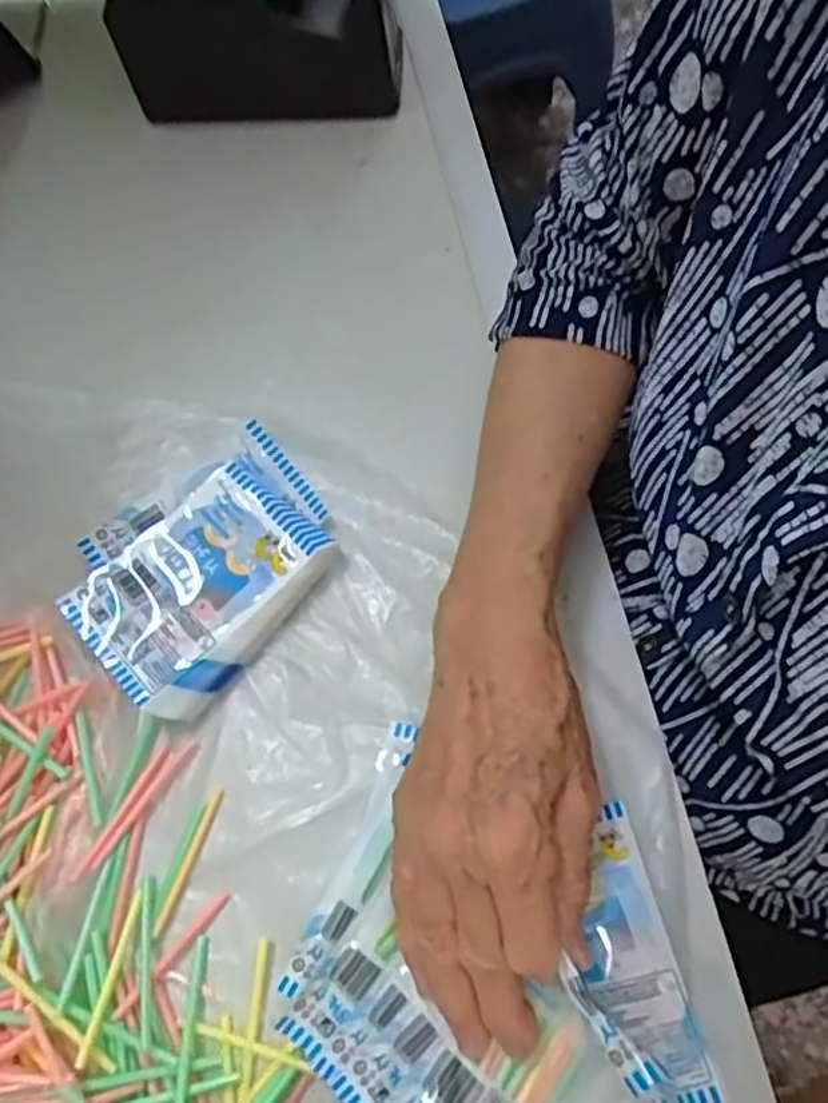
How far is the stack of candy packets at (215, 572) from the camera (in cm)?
38.3
